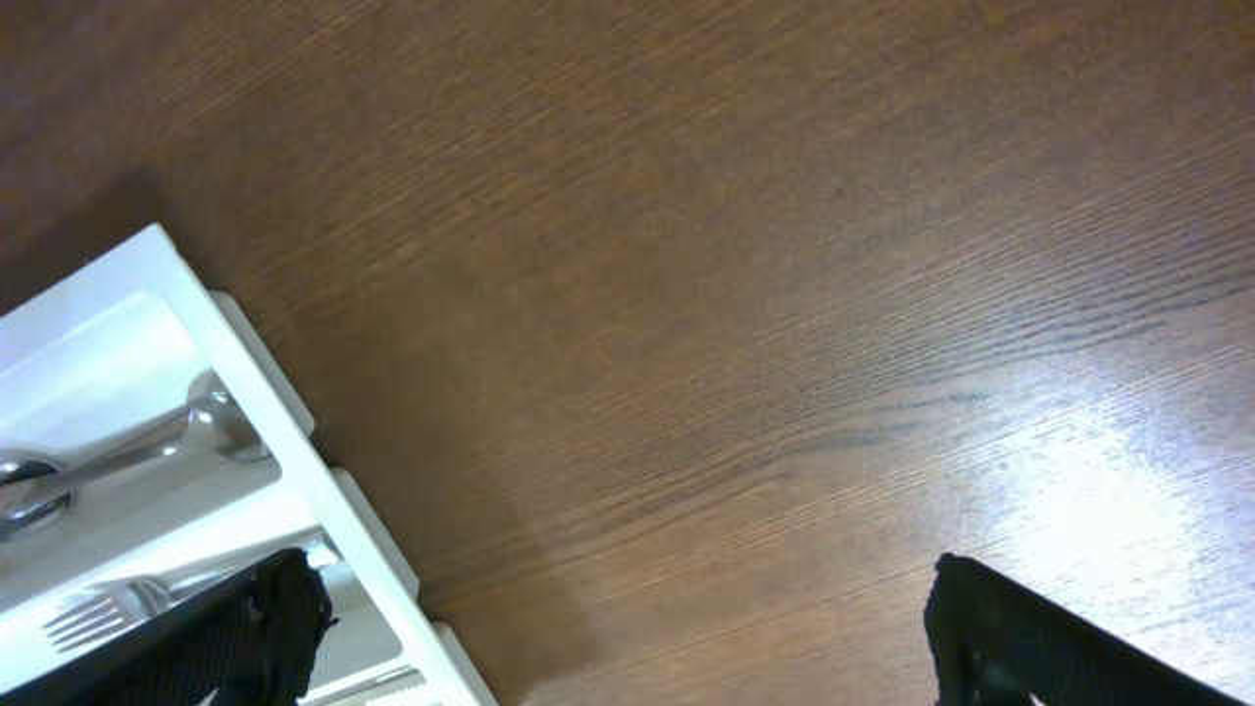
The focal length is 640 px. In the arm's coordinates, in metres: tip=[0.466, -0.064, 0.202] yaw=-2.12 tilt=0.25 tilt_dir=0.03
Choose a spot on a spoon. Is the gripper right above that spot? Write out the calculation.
Spoon: at (206, 428)
Spot straight below the gripper: (686, 327)
Error right in the picture ~ -0.260 m
Error up in the picture ~ -0.064 m
Picture right, in the arm's axes = (cos(yaw), sin(yaw)) = (cos(-2.12), sin(-2.12)) = (-0.522, -0.853)
Picture up, in the arm's axes = (-sin(yaw), cos(yaw)) = (0.853, -0.522)
Move = error right * picture right + error up * picture up = -0.260 * (-0.522, -0.853) + (-0.064) * (0.853, -0.522) = (0.081, 0.255) m
New position = tip + move = (0.466, -0.064) + (0.081, 0.255) = (0.547, 0.191) m
Length of the move = sqrt(0.081**2 + 0.255**2) = 0.268 m
Lined up (within 0.02 m)? 0.268 >= 0.02, so no
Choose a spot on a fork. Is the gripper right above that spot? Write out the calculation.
Fork: at (132, 599)
Spot straight below the gripper: (686, 327)
Error right in the picture ~ -0.329 m
Error up in the picture ~ -0.177 m
Picture right, in the arm's axes = (cos(yaw), sin(yaw)) = (cos(-2.12), sin(-2.12)) = (-0.522, -0.853)
Picture up, in the arm's axes = (-sin(yaw), cos(yaw)) = (0.853, -0.522)
Move = error right * picture right + error up * picture up = -0.329 * (-0.522, -0.853) + (-0.177) * (0.853, -0.522) = (0.021, 0.373) m
New position = tip + move = (0.466, -0.064) + (0.021, 0.373) = (0.487, 0.309) m
Length of the move = sqrt(0.021**2 + 0.373**2) = 0.374 m
Lined up (within 0.02 m)? 0.374 >= 0.02, so no
